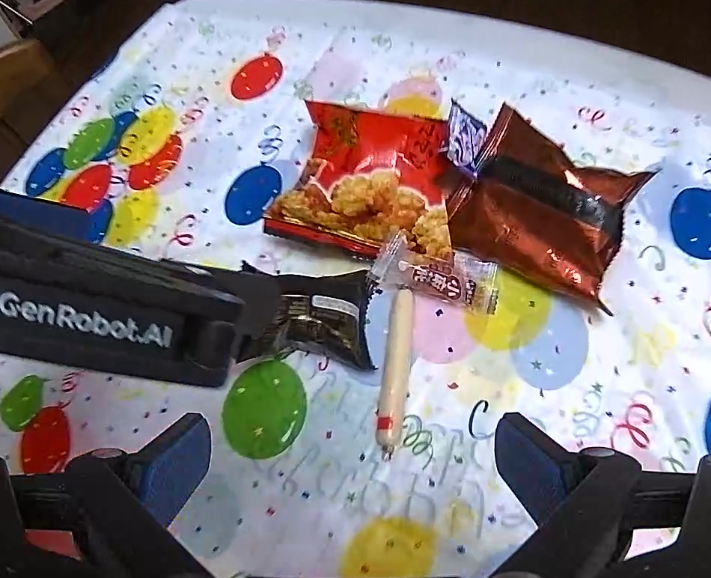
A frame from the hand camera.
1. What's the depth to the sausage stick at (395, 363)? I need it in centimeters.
Approx. 27.9 cm
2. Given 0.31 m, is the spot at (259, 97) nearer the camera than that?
No
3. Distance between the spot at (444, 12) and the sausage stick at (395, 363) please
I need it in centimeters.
Approx. 28.9 cm
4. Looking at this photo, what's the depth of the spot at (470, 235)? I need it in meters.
Approx. 0.294 m
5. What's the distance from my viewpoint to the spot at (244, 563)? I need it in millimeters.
Approx. 251 mm
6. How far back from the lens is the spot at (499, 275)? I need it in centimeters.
Approx. 29.6 cm
